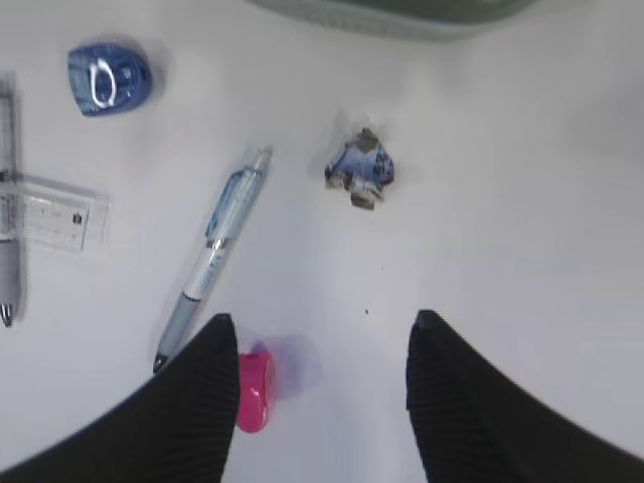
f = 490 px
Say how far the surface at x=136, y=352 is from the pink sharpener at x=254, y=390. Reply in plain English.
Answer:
87 mm
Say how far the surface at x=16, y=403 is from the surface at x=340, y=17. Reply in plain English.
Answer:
307 mm
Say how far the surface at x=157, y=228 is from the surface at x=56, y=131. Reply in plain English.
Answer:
79 mm
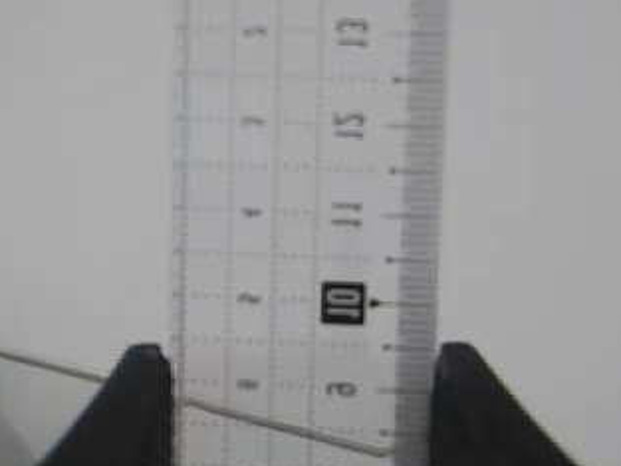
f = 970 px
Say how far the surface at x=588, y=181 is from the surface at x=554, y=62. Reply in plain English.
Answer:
81 mm
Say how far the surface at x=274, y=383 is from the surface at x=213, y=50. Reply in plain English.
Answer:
38 mm
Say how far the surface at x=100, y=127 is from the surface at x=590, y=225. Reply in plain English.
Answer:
227 mm
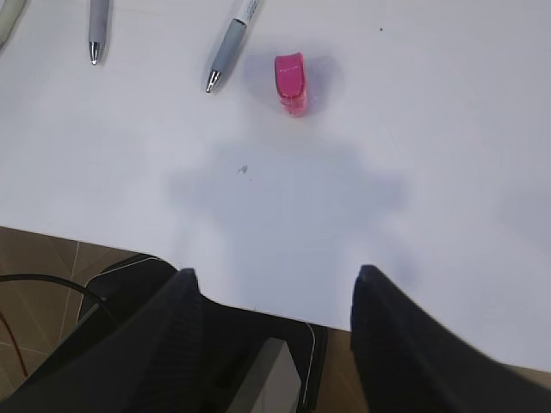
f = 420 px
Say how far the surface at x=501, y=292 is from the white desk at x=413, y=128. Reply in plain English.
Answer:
121 mm
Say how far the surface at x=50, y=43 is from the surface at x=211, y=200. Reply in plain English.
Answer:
183 mm
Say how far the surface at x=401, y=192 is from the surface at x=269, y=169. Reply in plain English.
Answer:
93 mm
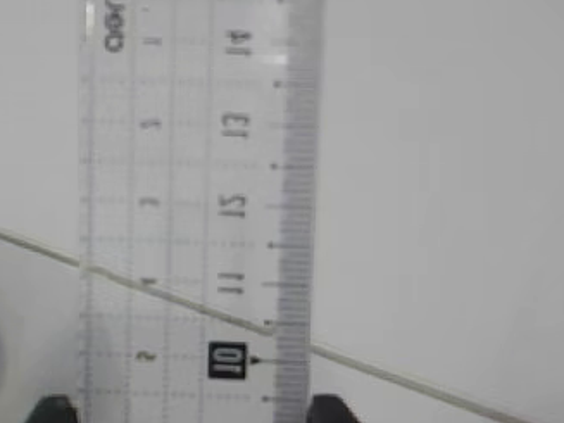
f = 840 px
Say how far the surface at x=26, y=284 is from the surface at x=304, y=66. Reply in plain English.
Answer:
223 mm
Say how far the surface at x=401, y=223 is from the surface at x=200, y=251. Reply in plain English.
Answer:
228 mm
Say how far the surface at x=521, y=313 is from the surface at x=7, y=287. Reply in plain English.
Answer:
182 mm
